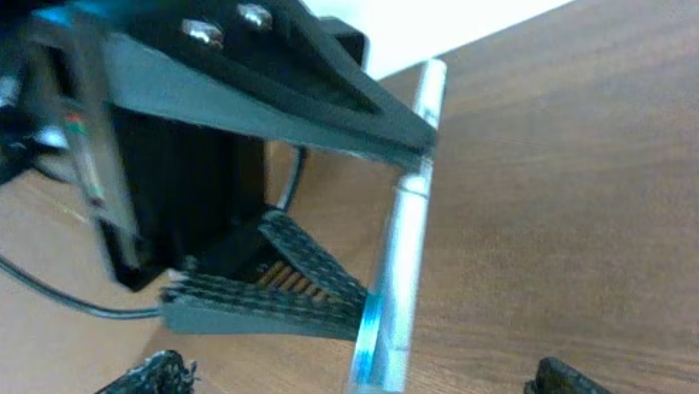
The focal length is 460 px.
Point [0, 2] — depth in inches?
7 inches
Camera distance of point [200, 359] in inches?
24 inches
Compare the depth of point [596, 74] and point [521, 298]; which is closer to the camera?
point [521, 298]
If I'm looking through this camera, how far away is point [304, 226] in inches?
25 inches
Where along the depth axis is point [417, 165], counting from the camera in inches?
5 inches
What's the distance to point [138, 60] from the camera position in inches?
4 inches
